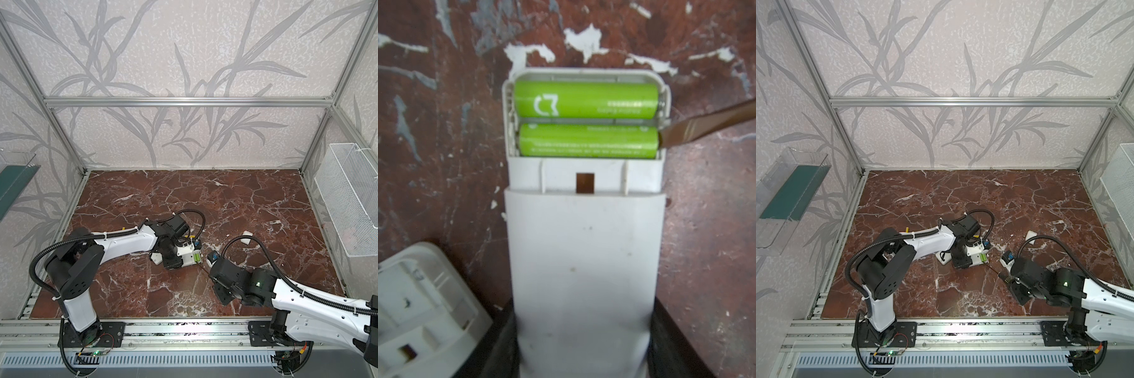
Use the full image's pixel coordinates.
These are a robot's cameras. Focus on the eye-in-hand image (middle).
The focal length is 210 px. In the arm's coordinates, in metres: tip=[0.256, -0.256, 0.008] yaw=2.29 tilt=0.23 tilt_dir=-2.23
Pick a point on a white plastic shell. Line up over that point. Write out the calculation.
White plastic shell: pixel (399, 314)
Going straight down, the gripper lands at: (584, 311)
Gap right in the image ≈ -0.081 m
Gap up in the image ≈ 0.000 m
Image right, in the arm's axes = (cos(yaw), sin(yaw)) = (cos(2.29), sin(2.29)) = (-0.659, 0.752)
Image up, in the arm's axes = (-sin(yaw), cos(yaw)) = (-0.752, -0.659)
Move = gap right · image right + gap up · image up = -0.081 · (-0.659, 0.752) + 0.000 · (-0.752, -0.659) = (0.053, -0.061) m
Target = tip + move = (0.256, -0.256) + (0.053, -0.061) = (0.309, -0.317) m
Distance to move = √(0.053² + (-0.061)²) = 0.081 m
Lined up before the move (within 0.02 m)? 0.081 ≥ 0.02, so no
